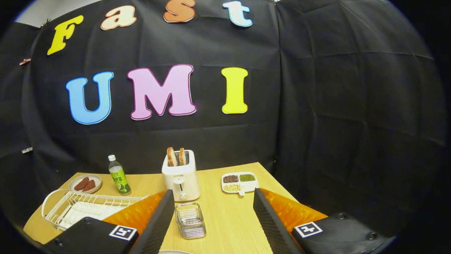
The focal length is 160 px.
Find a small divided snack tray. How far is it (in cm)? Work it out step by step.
Location: (240, 183)
Opposite edges: (220, 183), (258, 183)
Size in the image = 258 − 220 = 38 px
True size ≈ 15.5 cm
Distance from the camera = focal length × true size ÷ size in the image = 160 × 15.5 ÷ 38 = 65.3 cm
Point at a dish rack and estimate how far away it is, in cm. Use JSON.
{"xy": [101, 204], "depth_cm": 45.9}
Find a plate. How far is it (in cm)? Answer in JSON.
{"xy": [90, 175], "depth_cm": 66.6}
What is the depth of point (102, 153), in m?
0.770
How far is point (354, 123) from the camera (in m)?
0.528
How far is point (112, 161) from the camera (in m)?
0.544
